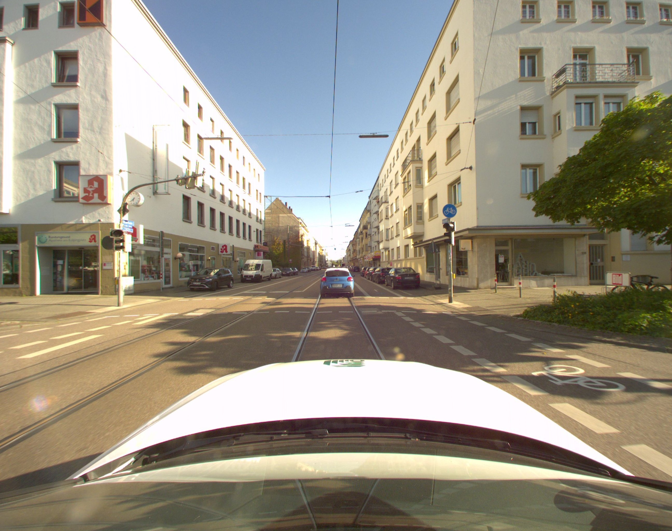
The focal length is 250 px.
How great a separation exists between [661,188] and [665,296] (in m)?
2.69

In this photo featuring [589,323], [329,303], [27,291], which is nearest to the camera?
[589,323]

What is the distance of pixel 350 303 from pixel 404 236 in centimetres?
1678

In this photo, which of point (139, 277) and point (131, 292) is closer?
point (131, 292)

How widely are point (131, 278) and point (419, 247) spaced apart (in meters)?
22.0

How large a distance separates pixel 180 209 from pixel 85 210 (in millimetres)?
6222

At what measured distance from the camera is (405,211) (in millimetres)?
25482

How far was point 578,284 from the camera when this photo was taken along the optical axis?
45.5ft

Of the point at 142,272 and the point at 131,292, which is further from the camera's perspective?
the point at 142,272

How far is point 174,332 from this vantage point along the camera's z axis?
6.20 m

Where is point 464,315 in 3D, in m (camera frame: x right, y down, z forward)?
(3.89, 1.61, 7.90)

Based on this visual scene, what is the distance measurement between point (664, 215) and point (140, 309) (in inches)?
664

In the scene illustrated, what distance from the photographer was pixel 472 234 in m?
13.8

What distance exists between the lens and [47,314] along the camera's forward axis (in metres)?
8.83

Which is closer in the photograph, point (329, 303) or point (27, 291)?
point (329, 303)

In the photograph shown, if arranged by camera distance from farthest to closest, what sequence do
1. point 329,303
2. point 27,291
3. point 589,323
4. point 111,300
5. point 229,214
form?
1. point 229,214
2. point 27,291
3. point 111,300
4. point 329,303
5. point 589,323

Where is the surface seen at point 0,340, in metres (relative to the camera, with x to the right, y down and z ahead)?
(-8.10, 1.79, 5.99)

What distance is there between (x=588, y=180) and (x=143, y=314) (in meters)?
14.7

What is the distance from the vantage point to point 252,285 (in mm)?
22788

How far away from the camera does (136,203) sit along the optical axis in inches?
564

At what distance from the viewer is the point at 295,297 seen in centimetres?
1257

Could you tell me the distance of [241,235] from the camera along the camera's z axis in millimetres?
32061

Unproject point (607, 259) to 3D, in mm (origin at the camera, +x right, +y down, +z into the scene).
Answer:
(15266, -236, 14419)
